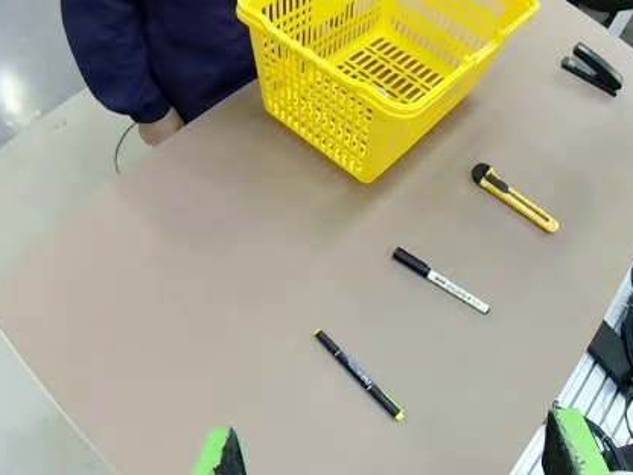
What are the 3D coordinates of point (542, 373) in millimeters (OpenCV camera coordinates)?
(272, 164, 614)

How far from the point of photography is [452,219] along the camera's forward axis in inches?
27.89

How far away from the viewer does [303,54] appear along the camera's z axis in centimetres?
56.3

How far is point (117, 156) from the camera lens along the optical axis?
1790 mm

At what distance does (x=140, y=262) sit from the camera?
0.628 metres

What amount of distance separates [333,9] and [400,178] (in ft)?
0.865

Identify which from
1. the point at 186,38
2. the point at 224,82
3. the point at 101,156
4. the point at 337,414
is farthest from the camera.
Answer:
the point at 101,156

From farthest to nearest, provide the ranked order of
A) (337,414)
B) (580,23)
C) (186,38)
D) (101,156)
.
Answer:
(101,156), (580,23), (186,38), (337,414)

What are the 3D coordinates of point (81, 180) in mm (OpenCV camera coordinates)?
(-789, -195, 1733)

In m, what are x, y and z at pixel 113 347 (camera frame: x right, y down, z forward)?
(-0.226, 0.120, 0.575)

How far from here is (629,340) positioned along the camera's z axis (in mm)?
790

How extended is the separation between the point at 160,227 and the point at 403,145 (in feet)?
1.058

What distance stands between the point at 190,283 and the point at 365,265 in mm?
208

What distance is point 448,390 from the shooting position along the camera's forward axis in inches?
23.33

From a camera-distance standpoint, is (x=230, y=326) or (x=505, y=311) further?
(x=505, y=311)

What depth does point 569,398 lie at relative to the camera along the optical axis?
0.751 meters

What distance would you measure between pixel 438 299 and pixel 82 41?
0.596 meters

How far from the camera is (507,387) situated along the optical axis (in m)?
0.601

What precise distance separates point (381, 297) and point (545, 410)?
241 mm

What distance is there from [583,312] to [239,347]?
44.2 centimetres

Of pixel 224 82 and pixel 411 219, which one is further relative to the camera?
pixel 224 82

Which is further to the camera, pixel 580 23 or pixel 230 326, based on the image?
pixel 580 23

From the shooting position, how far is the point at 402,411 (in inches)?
22.45
